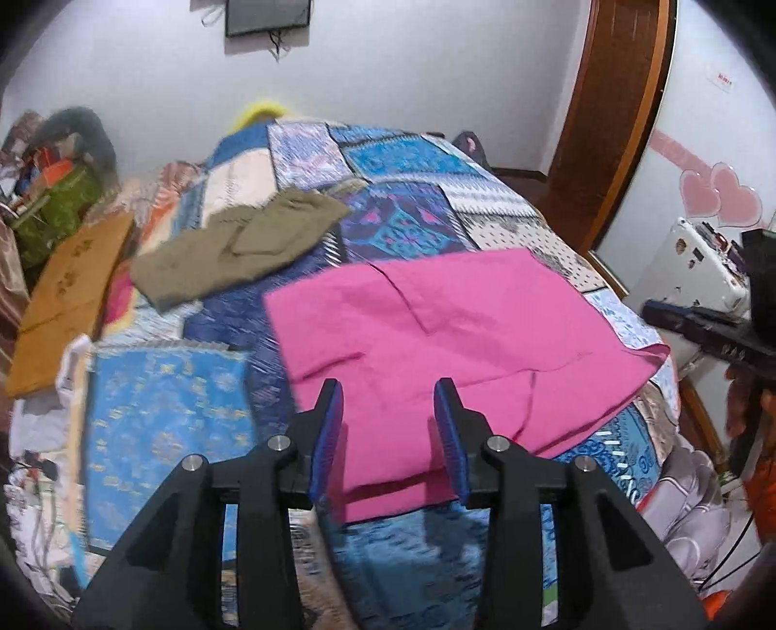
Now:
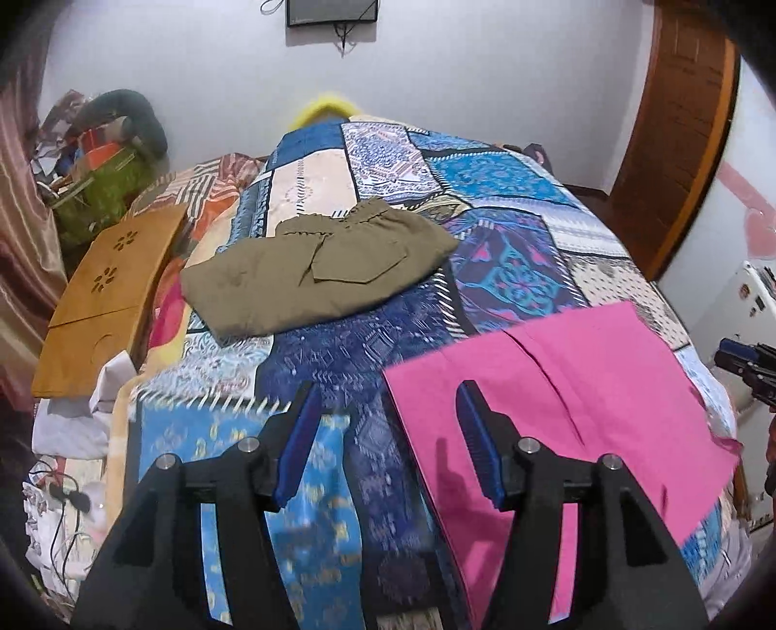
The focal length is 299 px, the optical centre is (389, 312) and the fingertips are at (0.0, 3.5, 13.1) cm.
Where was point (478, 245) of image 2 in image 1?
[369, 211]
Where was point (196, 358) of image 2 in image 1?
[140, 323]
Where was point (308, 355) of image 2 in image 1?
[225, 309]
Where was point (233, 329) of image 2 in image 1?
[168, 298]
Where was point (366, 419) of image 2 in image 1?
[259, 345]
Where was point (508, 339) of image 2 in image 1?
[366, 266]
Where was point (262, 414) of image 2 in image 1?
[187, 352]
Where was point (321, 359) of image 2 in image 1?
[233, 309]
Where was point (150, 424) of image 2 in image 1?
[103, 371]
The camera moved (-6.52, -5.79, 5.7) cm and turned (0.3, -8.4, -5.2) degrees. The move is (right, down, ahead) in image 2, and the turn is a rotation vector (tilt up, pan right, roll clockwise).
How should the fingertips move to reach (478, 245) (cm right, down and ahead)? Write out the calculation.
Same point in image 1: (369, 211)
Lens distortion: too large to triangulate
Depth ≈ 34.4 cm
Right of the camera ≈ 10.9 cm
Down from the camera ≈ -8.1 cm
Offset = (right, down, depth) - fingertips = (10.9, -8.1, 34.4) - (0.0, 3.5, 13.1) = (10.9, -11.6, 21.3) cm
Would the fingertips close on that exact spot? no
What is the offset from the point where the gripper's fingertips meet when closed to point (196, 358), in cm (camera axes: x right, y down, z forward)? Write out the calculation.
Same point in image 1: (140, 323)
Lens distortion: too large to triangulate
Depth ≈ 26.6 cm
Right of the camera ≈ -20.4 cm
Down from the camera ≈ 5.0 cm
Offset = (right, down, depth) - fingertips = (-20.4, 5.0, 26.6) - (0.0, 3.5, 13.1) = (-20.4, 1.5, 13.5) cm
Would the fingertips close on that exact spot? no
